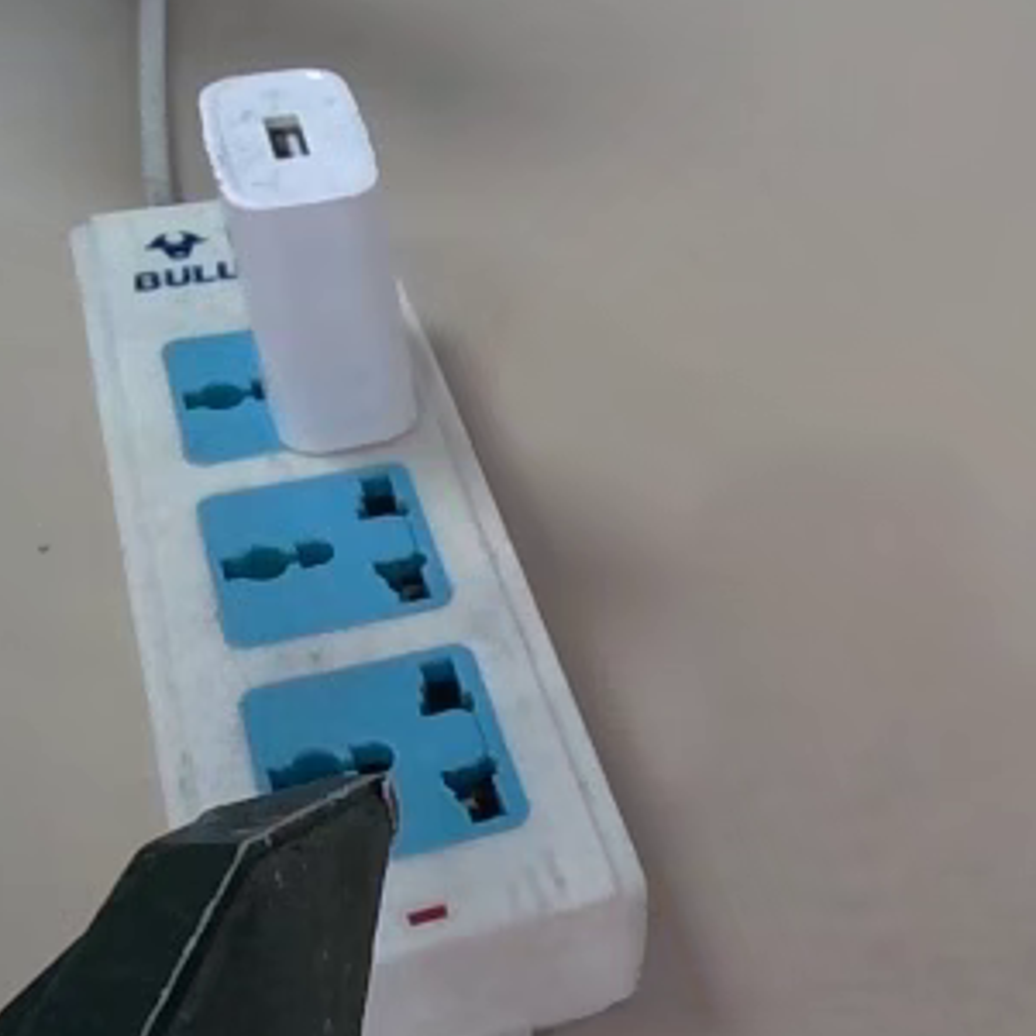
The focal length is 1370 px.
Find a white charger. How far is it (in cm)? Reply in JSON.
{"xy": [287, 135], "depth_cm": 20.4}
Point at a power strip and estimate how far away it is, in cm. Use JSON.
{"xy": [332, 610], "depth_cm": 20.5}
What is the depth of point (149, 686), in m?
0.20
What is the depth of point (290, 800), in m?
0.09
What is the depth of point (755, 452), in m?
0.29
